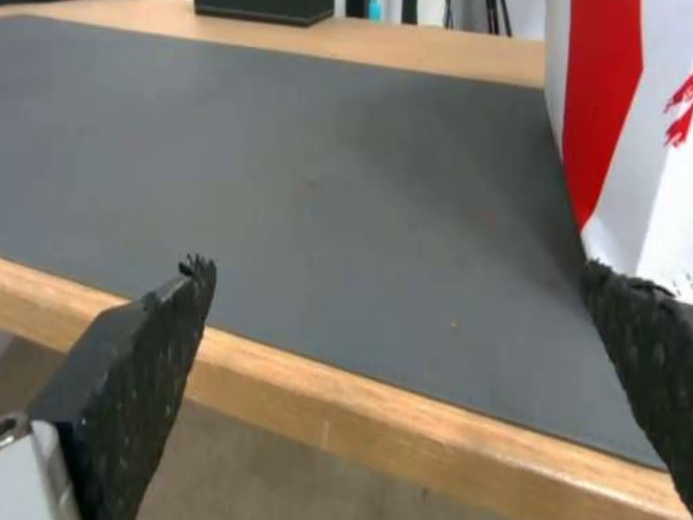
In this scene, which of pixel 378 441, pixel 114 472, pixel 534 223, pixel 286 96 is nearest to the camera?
pixel 114 472

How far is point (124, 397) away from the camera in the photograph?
8.6cm

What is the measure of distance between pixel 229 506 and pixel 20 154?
81.7 cm

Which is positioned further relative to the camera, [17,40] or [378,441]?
[17,40]

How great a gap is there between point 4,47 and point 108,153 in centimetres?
34.5

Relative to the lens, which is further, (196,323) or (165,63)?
(165,63)

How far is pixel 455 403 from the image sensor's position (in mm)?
190

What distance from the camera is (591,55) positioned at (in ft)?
0.75

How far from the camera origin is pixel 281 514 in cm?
101.0

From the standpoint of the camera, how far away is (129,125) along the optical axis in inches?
16.20

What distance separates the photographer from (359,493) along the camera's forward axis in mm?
1037

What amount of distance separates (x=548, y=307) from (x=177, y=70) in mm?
464

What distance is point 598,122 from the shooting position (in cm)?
22.0

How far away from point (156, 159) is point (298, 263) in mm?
169

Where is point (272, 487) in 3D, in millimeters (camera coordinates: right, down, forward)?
(-174, 403, 1055)

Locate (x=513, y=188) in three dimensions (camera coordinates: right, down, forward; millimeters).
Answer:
(125, -40, 329)

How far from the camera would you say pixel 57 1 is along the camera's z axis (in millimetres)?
812

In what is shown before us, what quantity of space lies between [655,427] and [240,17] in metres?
0.75

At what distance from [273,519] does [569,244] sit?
2.971 ft

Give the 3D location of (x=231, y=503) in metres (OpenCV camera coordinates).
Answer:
(-0.263, 0.421, 1.028)

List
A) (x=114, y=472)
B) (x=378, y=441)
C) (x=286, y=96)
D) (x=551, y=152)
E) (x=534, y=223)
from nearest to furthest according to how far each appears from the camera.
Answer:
(x=114, y=472), (x=378, y=441), (x=534, y=223), (x=551, y=152), (x=286, y=96)

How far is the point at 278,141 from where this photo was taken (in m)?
0.39

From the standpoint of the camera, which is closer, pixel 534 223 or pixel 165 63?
pixel 534 223
